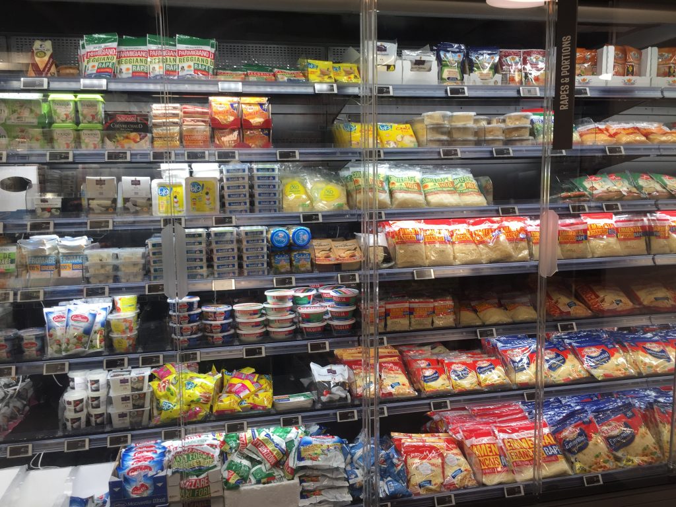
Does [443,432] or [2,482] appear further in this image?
[443,432]

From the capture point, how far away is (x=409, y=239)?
2584 millimetres

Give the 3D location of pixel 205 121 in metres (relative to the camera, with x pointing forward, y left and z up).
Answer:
(2.40, 0.62, 0.62)

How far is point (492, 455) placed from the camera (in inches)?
94.5

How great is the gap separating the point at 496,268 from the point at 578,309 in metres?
0.62

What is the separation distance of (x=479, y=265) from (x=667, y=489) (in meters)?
1.37

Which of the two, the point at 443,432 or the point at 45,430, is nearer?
the point at 45,430

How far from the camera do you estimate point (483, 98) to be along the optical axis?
2.79 meters

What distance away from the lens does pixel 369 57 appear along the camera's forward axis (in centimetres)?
217

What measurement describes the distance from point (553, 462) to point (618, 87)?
6.13 ft

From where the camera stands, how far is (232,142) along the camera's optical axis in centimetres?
243

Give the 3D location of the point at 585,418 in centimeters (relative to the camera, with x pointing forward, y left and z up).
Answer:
(258, -125, -83)

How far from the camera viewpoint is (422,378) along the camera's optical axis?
259cm

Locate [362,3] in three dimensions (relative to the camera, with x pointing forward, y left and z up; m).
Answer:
(2.16, -0.10, 1.06)

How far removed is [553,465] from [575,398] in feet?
1.73

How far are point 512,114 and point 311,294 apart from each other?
1.44m

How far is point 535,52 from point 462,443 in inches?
81.6

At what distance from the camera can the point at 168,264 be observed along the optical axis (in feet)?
7.04

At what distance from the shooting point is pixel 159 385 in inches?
92.8

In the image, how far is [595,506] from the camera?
7.69 feet

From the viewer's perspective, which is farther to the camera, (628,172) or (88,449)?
(628,172)
